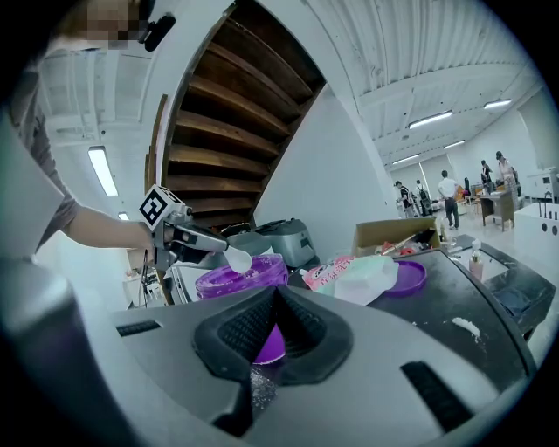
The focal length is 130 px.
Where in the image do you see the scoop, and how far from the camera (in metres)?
[238, 257], 0.254 metres

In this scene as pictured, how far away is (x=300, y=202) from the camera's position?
5.011 feet

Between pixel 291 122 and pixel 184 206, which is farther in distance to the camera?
pixel 291 122

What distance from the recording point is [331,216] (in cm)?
135.7

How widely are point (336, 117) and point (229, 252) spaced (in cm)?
164.6

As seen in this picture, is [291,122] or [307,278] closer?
[307,278]

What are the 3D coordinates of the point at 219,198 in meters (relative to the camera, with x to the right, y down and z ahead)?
(-0.778, -0.292, 1.544)

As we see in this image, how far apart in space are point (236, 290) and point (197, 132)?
1.18 metres

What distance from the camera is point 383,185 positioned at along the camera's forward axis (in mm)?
1191

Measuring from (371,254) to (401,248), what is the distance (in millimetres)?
189

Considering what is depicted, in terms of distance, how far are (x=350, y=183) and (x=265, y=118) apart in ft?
3.49

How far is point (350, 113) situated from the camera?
3.786 feet

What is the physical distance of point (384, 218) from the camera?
108.8cm

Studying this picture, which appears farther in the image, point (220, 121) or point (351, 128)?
point (351, 128)

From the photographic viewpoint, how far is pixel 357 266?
277mm

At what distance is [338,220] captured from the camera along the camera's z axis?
1323 millimetres

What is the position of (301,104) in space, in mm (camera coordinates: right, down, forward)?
(240, -1405, 1247)

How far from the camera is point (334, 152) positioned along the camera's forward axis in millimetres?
1232

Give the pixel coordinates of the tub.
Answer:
[230, 280]
